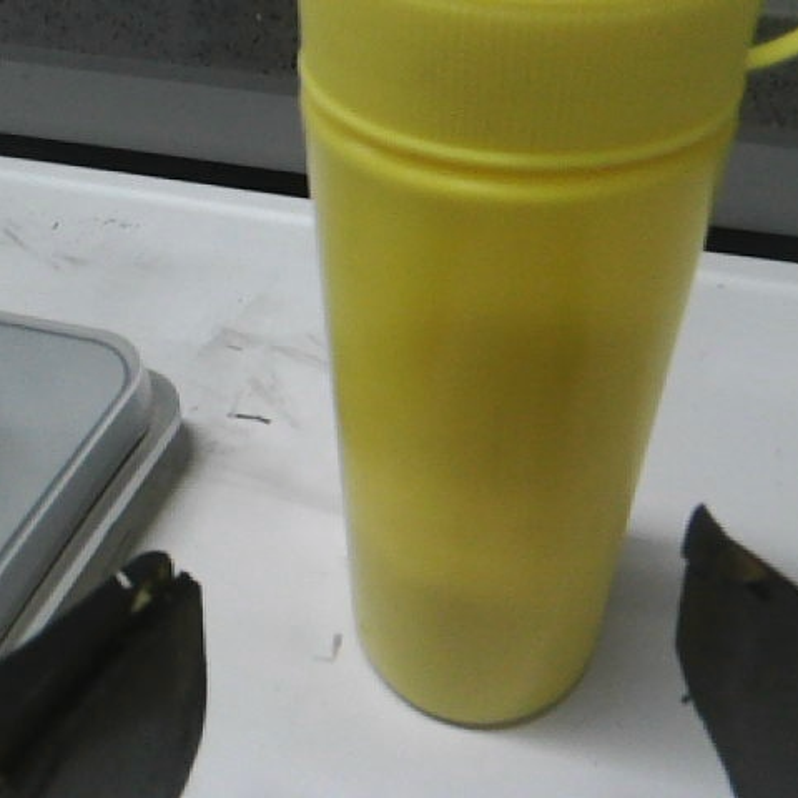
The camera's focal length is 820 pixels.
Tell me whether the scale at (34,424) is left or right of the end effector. left
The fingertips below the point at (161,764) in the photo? no
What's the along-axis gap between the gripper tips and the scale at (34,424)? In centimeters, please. ~9.9 cm
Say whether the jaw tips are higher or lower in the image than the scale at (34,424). lower
